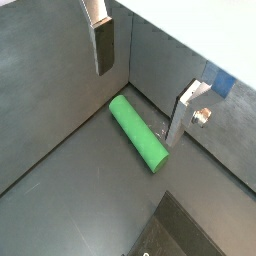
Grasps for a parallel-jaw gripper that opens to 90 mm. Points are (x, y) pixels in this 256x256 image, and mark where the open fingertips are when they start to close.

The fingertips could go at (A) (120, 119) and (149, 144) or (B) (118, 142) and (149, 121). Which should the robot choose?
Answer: B

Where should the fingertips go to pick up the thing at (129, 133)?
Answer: [[121, 148], [153, 125]]

